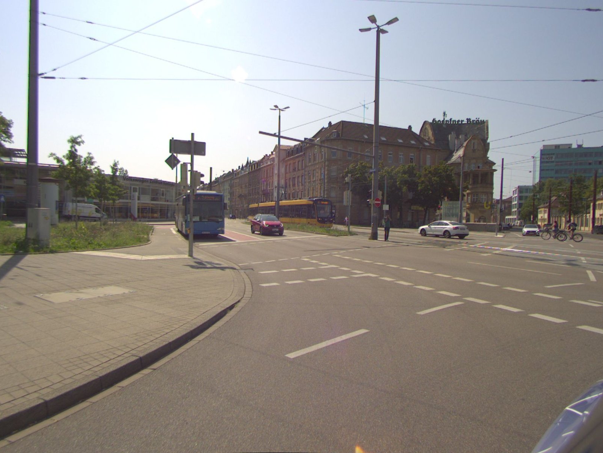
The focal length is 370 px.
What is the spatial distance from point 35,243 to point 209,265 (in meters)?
6.45

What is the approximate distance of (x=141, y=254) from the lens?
12823 millimetres

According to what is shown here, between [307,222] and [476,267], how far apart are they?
86.9 ft

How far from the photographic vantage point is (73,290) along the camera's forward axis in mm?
6941

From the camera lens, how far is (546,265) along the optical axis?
42.4ft

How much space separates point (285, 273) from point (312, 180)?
67.4 meters

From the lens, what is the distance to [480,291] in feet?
26.5

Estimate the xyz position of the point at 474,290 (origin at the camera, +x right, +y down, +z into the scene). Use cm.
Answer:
(366, 129, 821)

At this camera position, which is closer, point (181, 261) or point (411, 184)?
point (181, 261)

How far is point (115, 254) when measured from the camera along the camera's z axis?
1247cm

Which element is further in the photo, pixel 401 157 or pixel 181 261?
pixel 401 157

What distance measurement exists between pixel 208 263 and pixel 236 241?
9969 mm

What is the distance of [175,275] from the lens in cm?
925

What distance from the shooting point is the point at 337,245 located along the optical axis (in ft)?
64.3

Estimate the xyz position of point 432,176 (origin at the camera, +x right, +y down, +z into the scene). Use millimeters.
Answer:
(22829, -8401, 67101)

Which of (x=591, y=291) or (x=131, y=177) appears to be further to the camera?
(x=131, y=177)

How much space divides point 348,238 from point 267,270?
1412cm

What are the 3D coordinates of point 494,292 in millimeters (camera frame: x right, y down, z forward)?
(3956, 1309, 8002)

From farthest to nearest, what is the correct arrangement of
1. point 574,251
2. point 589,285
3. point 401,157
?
1. point 401,157
2. point 574,251
3. point 589,285

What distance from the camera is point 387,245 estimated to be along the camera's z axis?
19642 millimetres

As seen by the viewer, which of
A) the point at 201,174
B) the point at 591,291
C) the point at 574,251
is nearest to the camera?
the point at 591,291

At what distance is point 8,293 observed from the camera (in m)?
6.41

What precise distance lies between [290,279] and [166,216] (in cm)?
6540
